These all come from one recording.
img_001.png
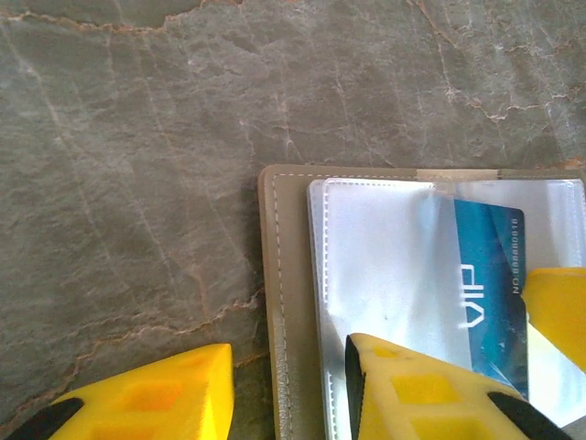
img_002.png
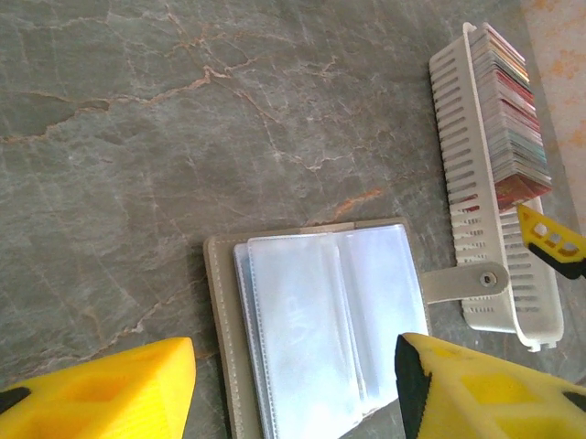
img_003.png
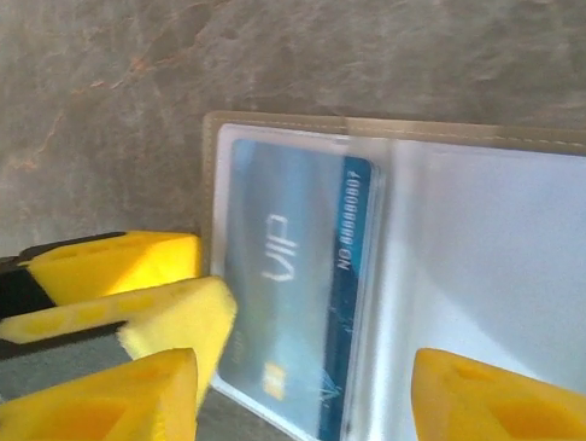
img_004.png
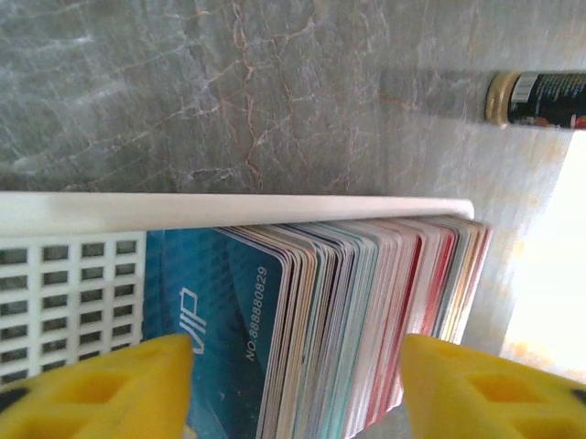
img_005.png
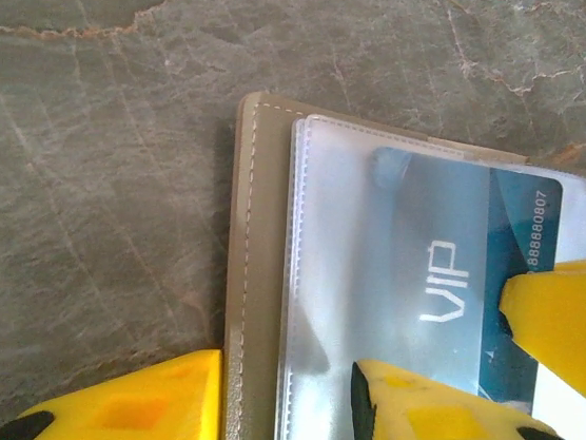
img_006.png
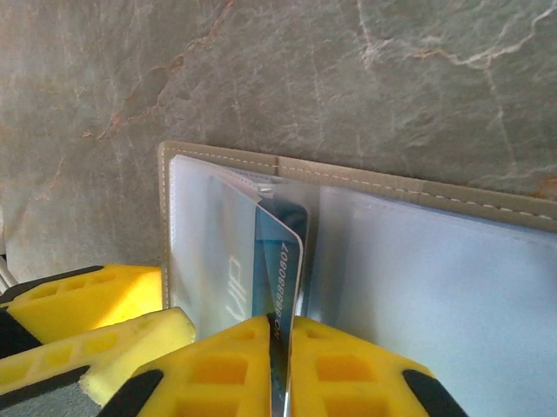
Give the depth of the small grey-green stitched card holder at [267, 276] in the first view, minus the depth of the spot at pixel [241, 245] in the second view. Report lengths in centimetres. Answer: -5
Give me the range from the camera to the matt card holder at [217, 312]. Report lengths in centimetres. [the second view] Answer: 14
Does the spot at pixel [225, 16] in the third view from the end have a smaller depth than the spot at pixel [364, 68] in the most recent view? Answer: No
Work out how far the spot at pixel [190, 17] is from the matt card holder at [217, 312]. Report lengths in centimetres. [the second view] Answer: 14
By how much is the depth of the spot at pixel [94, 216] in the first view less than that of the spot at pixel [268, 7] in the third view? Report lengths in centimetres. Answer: 7
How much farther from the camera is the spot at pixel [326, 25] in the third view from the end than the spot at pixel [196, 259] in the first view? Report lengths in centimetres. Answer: 5
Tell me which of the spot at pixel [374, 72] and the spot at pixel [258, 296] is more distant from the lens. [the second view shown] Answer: spot at pixel [374, 72]
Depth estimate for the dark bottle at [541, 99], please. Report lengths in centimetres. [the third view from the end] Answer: 23
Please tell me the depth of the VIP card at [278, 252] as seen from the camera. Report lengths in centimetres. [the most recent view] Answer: 9
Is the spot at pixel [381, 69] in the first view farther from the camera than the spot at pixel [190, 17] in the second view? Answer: No
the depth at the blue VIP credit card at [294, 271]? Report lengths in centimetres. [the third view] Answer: 14
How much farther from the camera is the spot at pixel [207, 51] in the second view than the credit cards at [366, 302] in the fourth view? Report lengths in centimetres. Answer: 6
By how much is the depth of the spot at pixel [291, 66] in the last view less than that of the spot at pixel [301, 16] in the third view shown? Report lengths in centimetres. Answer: 4
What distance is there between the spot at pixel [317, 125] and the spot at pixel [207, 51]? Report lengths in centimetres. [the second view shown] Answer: 8
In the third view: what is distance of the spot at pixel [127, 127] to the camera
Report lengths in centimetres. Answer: 23
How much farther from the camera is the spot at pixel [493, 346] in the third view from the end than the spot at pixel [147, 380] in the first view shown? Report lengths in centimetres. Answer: 43
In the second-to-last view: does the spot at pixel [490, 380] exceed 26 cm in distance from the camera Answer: No
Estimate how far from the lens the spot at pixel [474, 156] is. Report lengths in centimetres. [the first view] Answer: 14
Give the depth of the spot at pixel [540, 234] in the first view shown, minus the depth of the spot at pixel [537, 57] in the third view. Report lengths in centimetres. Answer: 5
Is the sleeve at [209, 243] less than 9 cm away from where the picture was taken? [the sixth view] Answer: No
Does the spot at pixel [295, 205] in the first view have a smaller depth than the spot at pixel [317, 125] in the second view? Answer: Yes
